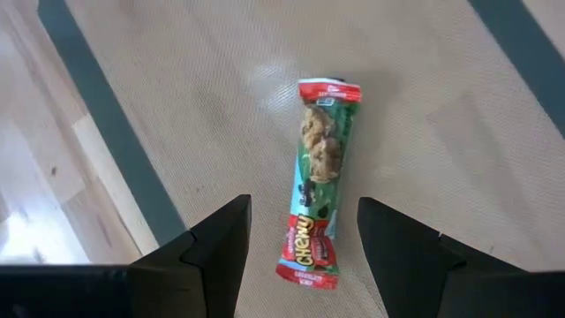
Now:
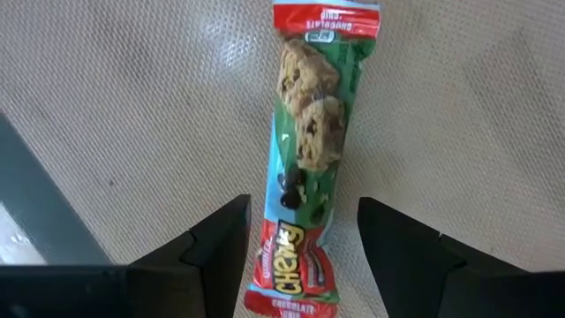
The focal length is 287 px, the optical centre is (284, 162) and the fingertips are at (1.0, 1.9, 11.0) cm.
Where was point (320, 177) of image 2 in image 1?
[324, 187]
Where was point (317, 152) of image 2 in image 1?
[322, 171]
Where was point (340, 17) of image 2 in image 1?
[339, 90]
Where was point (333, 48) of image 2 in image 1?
[332, 109]
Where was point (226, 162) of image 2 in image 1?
[270, 178]
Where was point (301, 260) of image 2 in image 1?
[312, 240]
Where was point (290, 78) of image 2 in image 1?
[307, 126]
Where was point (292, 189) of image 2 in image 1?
[306, 194]
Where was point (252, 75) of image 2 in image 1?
[290, 125]
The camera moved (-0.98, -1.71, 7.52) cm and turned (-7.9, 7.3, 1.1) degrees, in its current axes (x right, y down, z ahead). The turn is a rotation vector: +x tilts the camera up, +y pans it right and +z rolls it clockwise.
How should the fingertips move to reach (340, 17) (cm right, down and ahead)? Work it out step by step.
Same point in image 1: (339, 90)
Lens distortion: small
With the camera's turn undone = (339, 90) rotated by (7.9, -7.3, -1.1) degrees = (302, 47)
Shift in x = 302 − 340 = -38 px
Pixels from centre = 302 − 284 = 18 px
Depth = (focal length × move right − pixels from centre × move ahead) / shift = (287 × (-0.98) − 18 × 7.52) / (-38) = (-281.26 − 135.36) / (-38) = -416.62 / (-38) = 11.0 cm
Right of the camera = (x − centre x) × depth / focal length = (340 − 284) × 11.0 / 287 = 2.1 cm
Down from the camera = (y − centre y) × depth / focal length = (17 − 162) × 11.0 / 287 = -5.6 cm
From the fingertips = (right, down, depth) − fingertips = (2.1, -5.6, 11.0) − (1.0, 1.9, 11.0) = (1.1, -7.5, 0.0) cm
Between the fingers? no
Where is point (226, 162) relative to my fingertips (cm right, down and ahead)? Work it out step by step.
Same point in image 1: (270, 178)
Lens distortion: small
With the camera's turn undone = (270, 178) rotated by (7.9, -7.3, -1.1) degrees = (233, 139)
Shift in y = 139 − 162 = -23 px
Pixels from centre = 139 − 162 = -23 px
Depth = (focal length × move down − pixels from centre × move ahead) / shift = (287 × (-1.71) − (-23) × 7.52) / (-23) = (-490.77 − (-172.96)) / (-23) = -317.81 / (-23) = 13.8 cm
Right of the camera = (x − centre x) × depth / focal length = (226 − 284) × 13.8 / 287 = -2.8 cm
Down from the camera = (y − centre y) × depth / focal length = (162 − 162) × 13.8 / 287 = 0.0 cm
From the fingertips = (right, down, depth) − fingertips = (-2.8, 0.0, 13.8) − (1.0, 1.9, 11.0) = (-3.8, -1.9, 2.8) cm
Between the fingers? no
